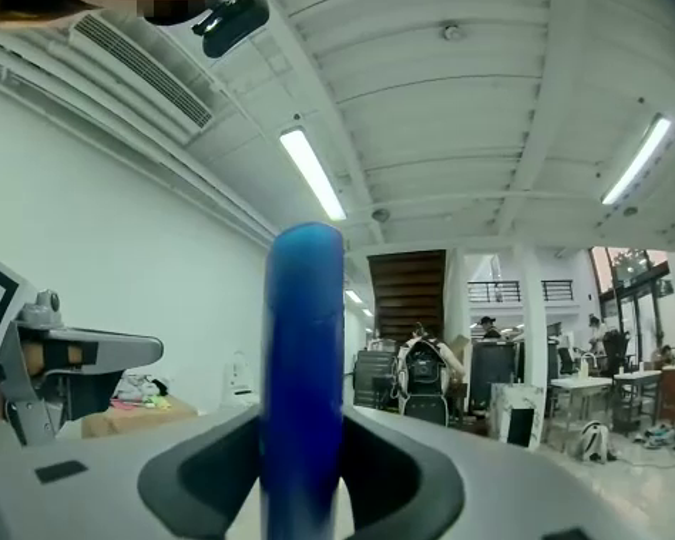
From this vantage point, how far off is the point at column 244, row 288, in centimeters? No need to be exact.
In camera coordinates, the point at column 244, row 288 has a depth of 276 centimeters.
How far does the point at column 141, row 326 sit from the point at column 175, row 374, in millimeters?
Between the point at column 175, row 374 and the point at column 141, row 326, the distance is 607 millimeters.
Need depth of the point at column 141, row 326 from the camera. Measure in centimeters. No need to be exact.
Looking through the camera, the point at column 141, row 326 is about 139 centimeters away.
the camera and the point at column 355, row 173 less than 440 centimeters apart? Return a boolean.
true
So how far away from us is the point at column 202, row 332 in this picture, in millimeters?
From the lens, the point at column 202, row 332 is about 2020 millimeters away.
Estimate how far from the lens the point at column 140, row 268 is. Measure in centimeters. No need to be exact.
The point at column 140, row 268 sits 146 centimeters from the camera.
